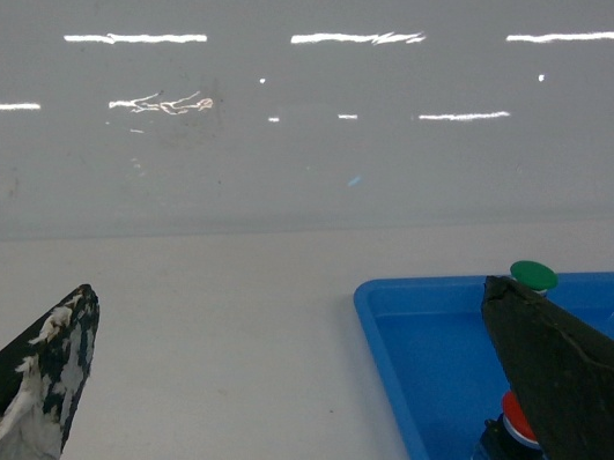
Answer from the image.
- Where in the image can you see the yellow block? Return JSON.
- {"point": null}
- How far away along the pointing direction is the green button from the gripper fingertips? [centimeters] Return JSON.
- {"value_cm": 24.3}
